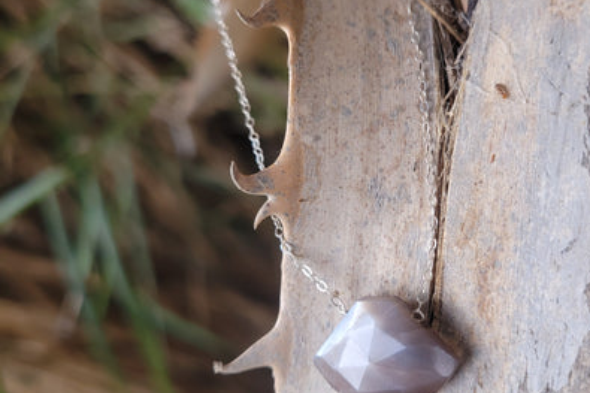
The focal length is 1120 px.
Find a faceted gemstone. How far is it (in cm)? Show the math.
Location: (384, 354)
Edge pixels: (323, 344), (456, 369)
Size in the image = √((456 - 323)² + (369 - 344)²) = 135 px
Real size ≈ 1.5 cm
Distance = focal length × real size / size in the image = 1120 × 1.5 / 135 = 12.4 cm
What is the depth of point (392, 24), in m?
0.127
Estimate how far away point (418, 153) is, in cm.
12.6
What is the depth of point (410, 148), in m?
0.126
